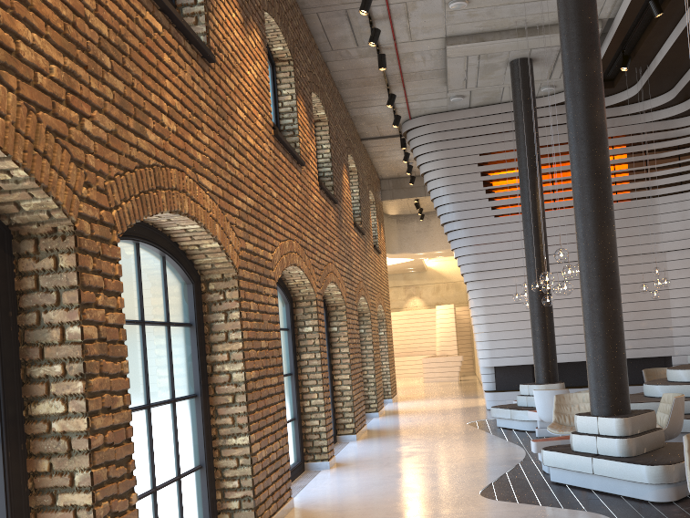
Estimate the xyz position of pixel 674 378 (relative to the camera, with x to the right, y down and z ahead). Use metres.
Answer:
(4.44, 1.61, 10.61)

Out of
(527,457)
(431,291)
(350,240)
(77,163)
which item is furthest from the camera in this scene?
(431,291)

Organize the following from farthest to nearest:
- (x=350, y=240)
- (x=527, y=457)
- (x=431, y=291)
1. (x=431, y=291)
2. (x=350, y=240)
3. (x=527, y=457)

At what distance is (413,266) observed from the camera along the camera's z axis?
3444cm

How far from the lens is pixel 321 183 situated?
11.4 meters

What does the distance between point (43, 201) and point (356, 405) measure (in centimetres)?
1033

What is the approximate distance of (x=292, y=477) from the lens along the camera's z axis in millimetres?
9387

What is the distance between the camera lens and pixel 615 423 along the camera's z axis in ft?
23.8

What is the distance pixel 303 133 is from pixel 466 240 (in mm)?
6856

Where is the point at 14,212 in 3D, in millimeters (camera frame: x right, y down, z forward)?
(-1503, -209, 3726)

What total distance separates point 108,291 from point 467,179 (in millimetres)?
13026

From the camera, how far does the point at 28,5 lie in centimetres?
364

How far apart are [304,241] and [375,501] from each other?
347cm

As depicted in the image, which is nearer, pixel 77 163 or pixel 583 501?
pixel 77 163

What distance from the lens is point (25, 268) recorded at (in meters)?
3.83

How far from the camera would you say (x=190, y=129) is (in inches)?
226

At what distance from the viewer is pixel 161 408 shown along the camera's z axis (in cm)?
567

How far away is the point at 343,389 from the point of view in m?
13.1

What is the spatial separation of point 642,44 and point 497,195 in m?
4.29

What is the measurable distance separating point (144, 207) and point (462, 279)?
32.9m

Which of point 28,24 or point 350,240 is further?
point 350,240

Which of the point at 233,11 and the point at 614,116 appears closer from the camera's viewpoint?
the point at 233,11

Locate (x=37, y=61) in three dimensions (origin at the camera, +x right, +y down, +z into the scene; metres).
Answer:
(-1.34, -0.86, 3.64)
